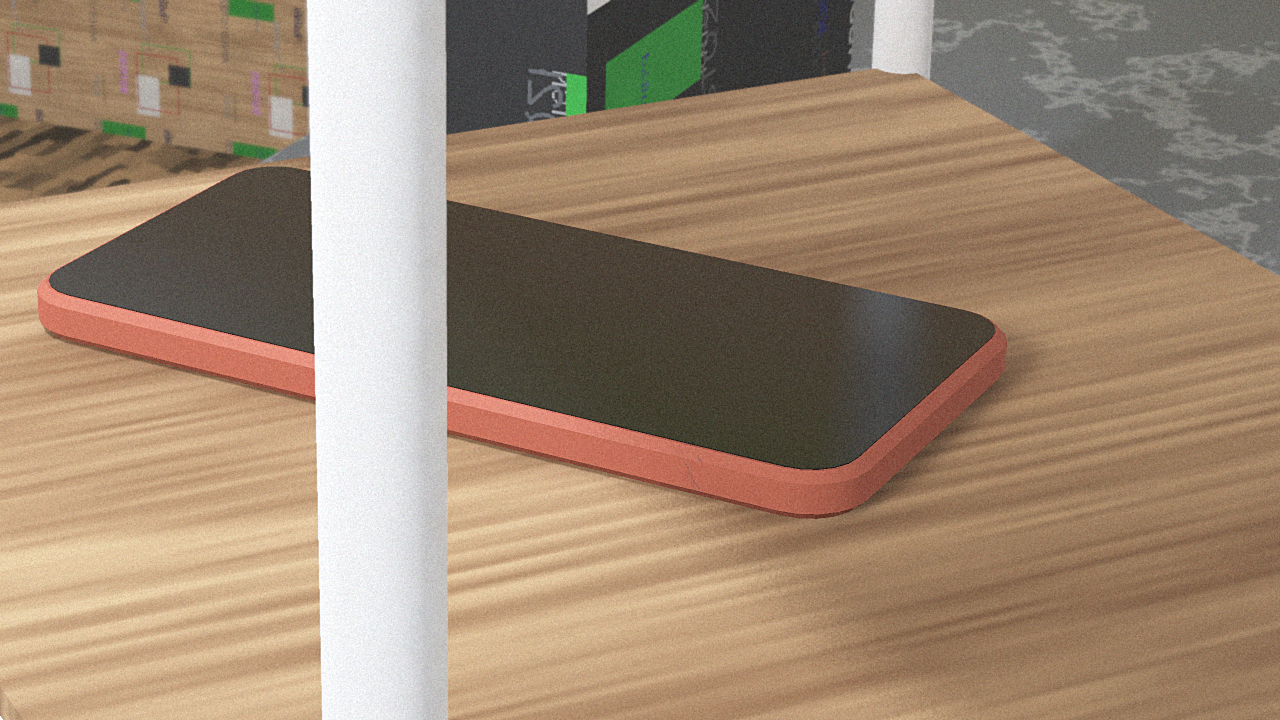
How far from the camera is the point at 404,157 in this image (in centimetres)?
30.2

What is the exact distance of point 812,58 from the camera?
3.225ft

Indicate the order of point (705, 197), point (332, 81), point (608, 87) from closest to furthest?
point (332, 81) → point (705, 197) → point (608, 87)

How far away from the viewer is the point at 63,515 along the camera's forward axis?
20.16 inches

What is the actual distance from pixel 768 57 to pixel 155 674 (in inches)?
20.05

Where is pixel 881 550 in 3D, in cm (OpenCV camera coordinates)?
(3.6, 2.8, 50.7)

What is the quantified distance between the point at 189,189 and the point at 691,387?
141 mm

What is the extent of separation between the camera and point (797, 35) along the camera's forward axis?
96.8 centimetres

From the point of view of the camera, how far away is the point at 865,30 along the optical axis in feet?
4.69

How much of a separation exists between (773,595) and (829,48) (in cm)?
51.9

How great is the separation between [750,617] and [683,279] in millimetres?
108

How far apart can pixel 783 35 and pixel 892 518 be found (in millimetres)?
456

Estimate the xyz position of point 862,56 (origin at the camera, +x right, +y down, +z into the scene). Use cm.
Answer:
(9.2, -12.5, 139.9)

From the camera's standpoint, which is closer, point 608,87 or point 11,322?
point 11,322

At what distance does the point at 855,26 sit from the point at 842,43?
0.43 metres

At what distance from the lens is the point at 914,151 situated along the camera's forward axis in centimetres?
66.6

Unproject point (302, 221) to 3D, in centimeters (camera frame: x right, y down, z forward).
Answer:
(-6.0, -2.5, 60.2)

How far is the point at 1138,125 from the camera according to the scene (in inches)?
52.28

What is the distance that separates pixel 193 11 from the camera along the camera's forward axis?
3891mm

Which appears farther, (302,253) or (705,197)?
(705,197)

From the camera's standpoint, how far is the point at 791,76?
3.181ft

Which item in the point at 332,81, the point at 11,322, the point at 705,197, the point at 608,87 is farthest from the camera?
the point at 608,87

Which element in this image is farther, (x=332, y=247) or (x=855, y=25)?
(x=855, y=25)
